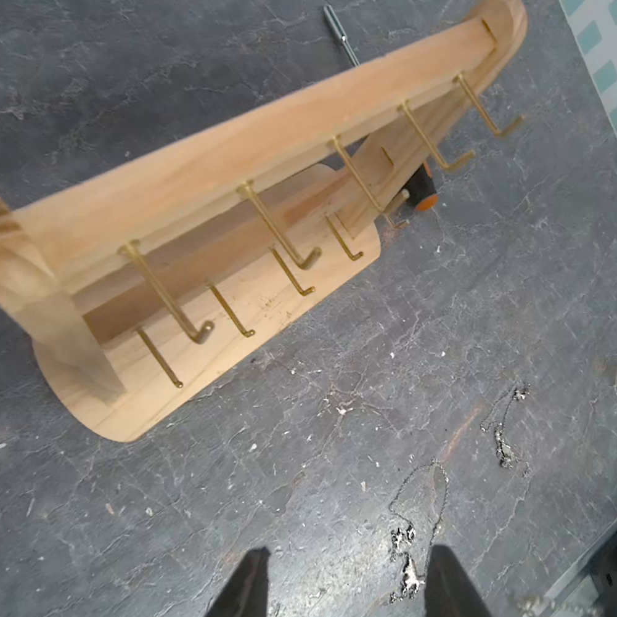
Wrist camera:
Q: State the gripper-frame displacement from the fingertips to the screwdriver at pixel x=421, y=202.
A: 6.7 cm right, 2.7 cm up and 31.7 cm forward.
